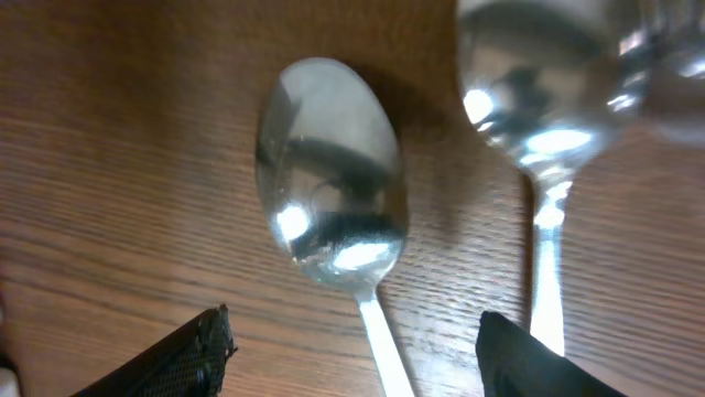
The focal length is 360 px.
(1) In the left-right direction, how far is the spoon at [554, 53] from the fingers? Give it in centimetres. No need to be exact. Digits only. Count left as positive.
Solution: -5
(2) Homework: in the wrist camera image, how far above or below the gripper axis is the spoon at [554, 53]? Give it in centimetres. No need to be exact. Digits only. Positive means down.
Solution: -7
